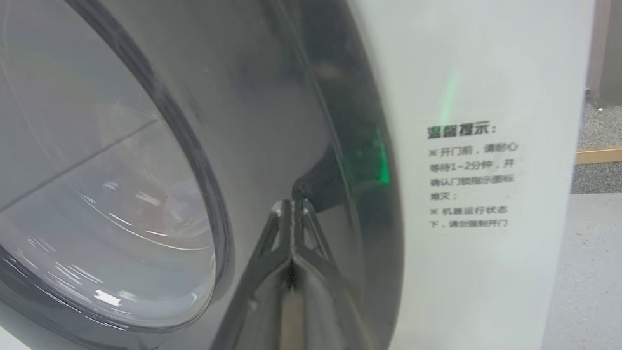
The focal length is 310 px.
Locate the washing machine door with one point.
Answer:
(47, 159)

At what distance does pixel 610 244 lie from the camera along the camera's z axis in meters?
0.657

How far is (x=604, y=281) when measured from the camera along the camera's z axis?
0.593 metres

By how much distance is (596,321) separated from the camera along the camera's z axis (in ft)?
1.759

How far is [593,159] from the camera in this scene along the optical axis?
807 mm

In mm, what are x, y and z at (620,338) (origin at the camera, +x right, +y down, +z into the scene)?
(494, 261, 505)

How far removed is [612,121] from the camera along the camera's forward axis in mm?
777

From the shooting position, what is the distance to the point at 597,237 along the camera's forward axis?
0.680 meters

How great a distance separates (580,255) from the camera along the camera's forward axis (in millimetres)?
652

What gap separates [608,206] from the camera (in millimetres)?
746

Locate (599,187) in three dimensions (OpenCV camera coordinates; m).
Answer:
(0.727, 0.030, 0.805)
